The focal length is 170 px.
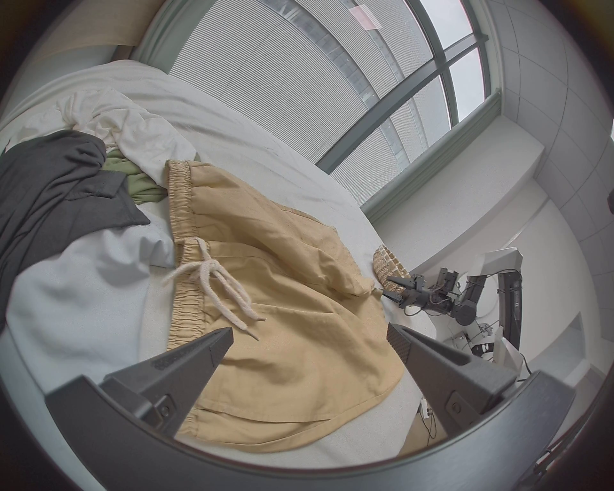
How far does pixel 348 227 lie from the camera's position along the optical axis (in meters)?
0.694

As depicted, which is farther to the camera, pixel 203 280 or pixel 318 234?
pixel 318 234

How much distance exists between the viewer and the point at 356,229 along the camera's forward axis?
778mm

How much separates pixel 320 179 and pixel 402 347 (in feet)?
3.211

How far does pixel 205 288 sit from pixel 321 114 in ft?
4.554

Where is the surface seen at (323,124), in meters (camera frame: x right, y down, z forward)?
(0.138, -0.946, 1.116)

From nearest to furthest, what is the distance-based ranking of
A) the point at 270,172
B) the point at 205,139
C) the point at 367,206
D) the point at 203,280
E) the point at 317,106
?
the point at 203,280
the point at 205,139
the point at 270,172
the point at 317,106
the point at 367,206

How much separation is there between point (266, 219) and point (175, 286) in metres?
0.127

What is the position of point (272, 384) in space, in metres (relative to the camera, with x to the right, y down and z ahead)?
(-0.034, 0.140, 0.135)

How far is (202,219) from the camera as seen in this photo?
171 mm

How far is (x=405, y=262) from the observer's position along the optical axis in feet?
5.677

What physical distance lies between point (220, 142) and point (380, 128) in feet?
4.486

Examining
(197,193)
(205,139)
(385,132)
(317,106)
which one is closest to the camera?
(197,193)

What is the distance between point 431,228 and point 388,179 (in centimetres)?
74.8

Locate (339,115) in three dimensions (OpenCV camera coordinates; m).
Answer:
(0.260, -1.025, 1.079)

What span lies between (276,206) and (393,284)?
0.439 meters

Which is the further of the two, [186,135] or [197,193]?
[186,135]

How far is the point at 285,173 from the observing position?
552 mm

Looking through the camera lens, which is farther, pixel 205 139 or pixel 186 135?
pixel 205 139

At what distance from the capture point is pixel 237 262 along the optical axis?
18.7 centimetres

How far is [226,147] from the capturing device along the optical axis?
373 millimetres

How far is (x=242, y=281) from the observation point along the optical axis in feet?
0.611

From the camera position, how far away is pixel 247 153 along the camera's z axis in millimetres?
441
